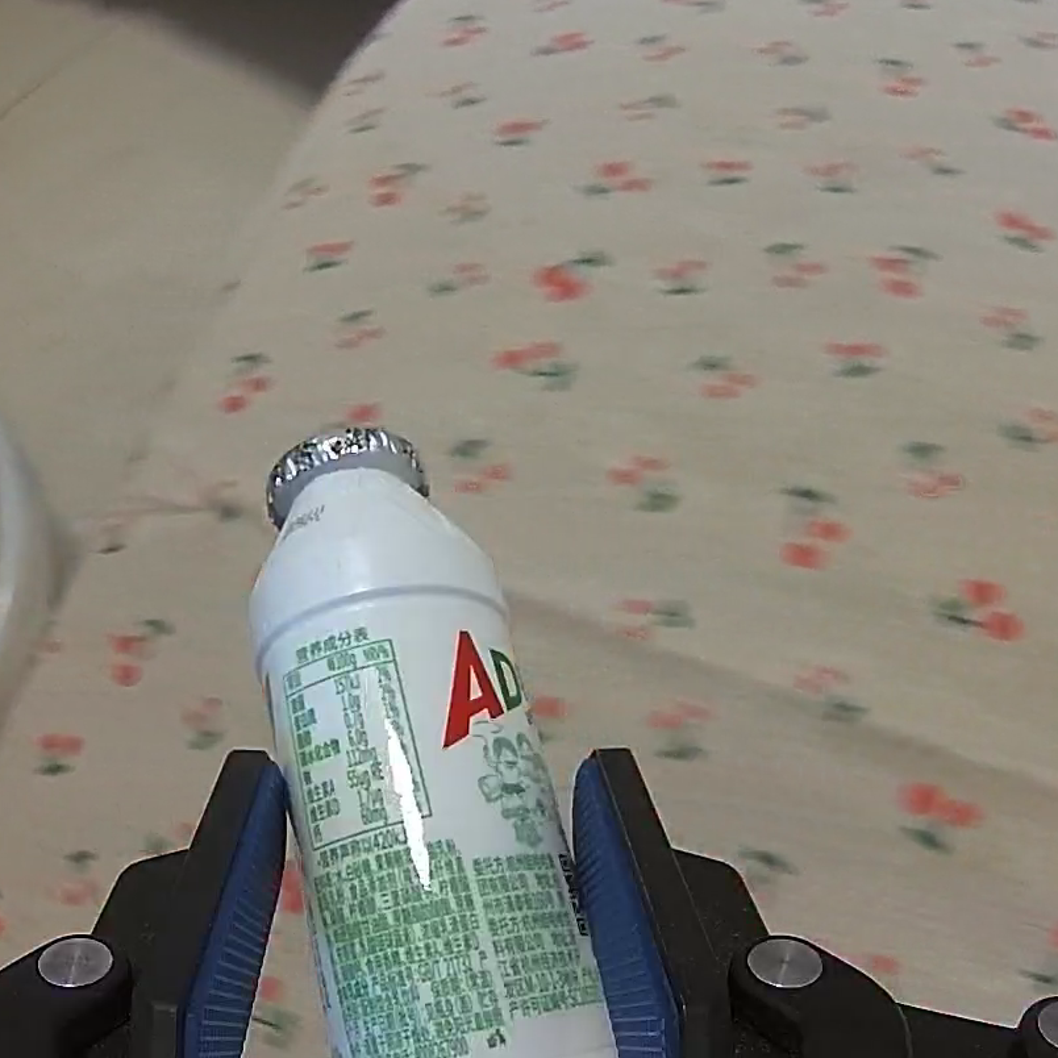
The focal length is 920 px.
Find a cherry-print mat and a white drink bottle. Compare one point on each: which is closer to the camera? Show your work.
Cherry-print mat: pixel (827, 223), depth: about 21.4 cm
White drink bottle: pixel (379, 591), depth: about 11.2 cm
Depths: 11.2 < 21.4
Closer: white drink bottle
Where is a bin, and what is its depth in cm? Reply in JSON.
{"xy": [4, 591], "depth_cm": 23.2}
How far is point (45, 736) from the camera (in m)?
0.210
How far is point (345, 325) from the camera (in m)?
0.242
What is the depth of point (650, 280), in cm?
21.9
